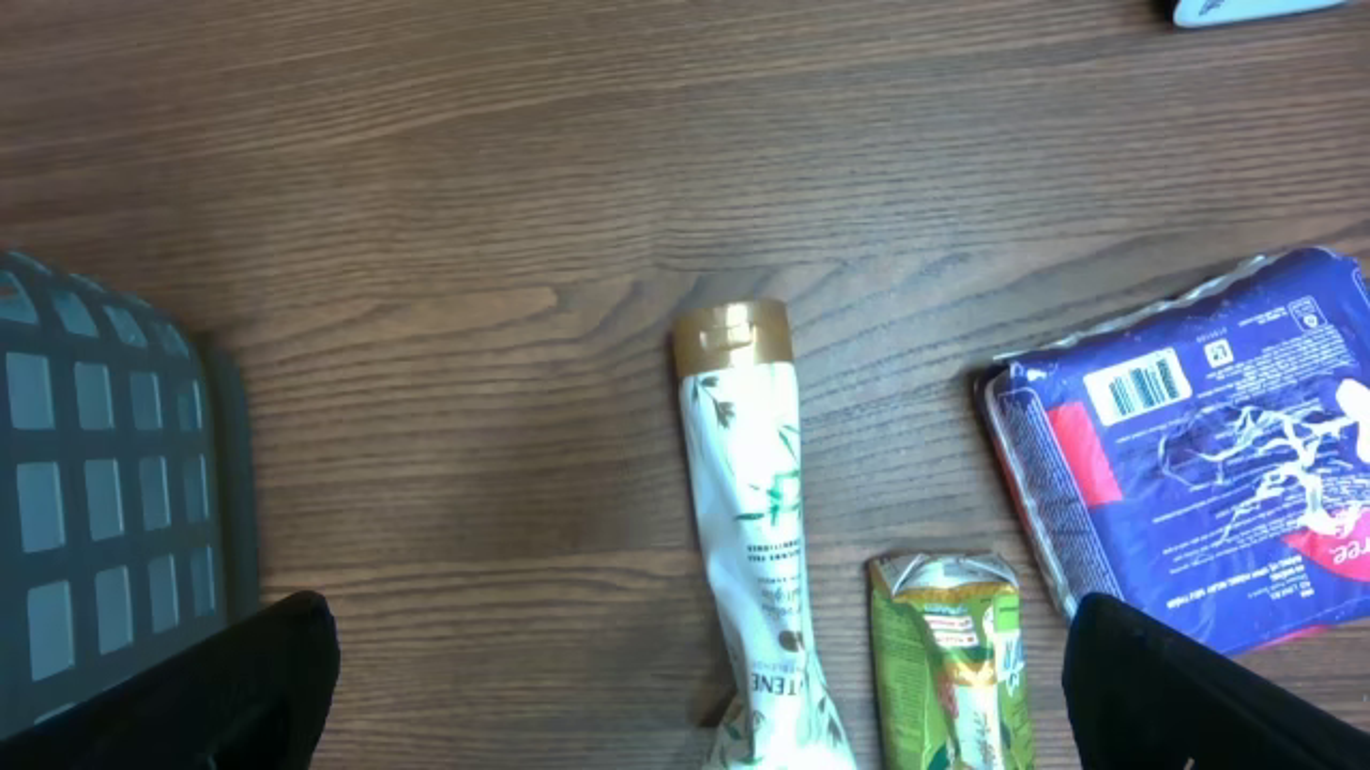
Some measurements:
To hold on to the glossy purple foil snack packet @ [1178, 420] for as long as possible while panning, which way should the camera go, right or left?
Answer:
right
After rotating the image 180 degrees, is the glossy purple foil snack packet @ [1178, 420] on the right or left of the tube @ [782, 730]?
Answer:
left
